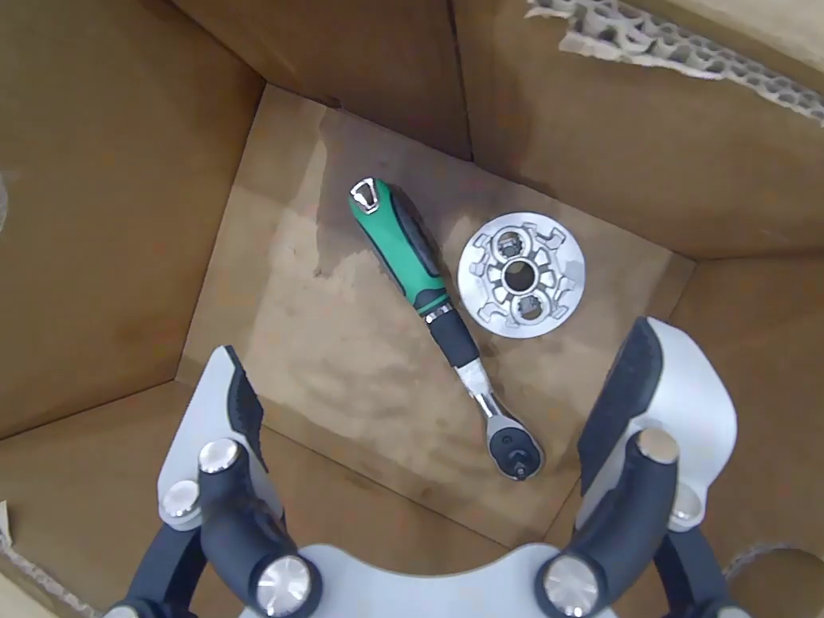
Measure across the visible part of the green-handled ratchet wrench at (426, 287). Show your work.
True size ~ 19.9 cm
Edge pixels: (365, 179), (532, 475)
Size in pixels = sqrt((532 - 365)**2 + (475 - 179)**2) = 340 px
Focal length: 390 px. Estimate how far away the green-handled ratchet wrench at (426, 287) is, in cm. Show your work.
Depth = focal length * true size / size in pixels = 390 * 19.9 / 340 = 22.8 cm
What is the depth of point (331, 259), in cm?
25.0
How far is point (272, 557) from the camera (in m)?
0.062
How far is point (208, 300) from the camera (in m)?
0.265
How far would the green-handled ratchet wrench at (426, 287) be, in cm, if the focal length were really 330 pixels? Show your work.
Depth = focal length * true size / size in pixels = 330 * 19.9 / 340 = 19.3 cm
